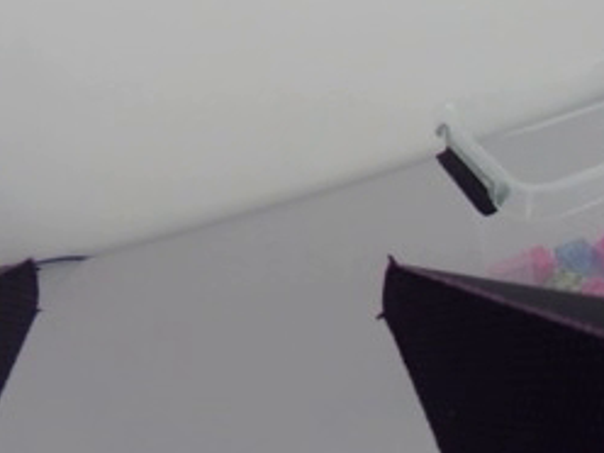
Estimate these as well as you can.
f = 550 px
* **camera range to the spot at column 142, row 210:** 770 millimeters
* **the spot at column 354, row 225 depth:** 664 millimeters
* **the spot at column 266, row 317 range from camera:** 548 millimeters
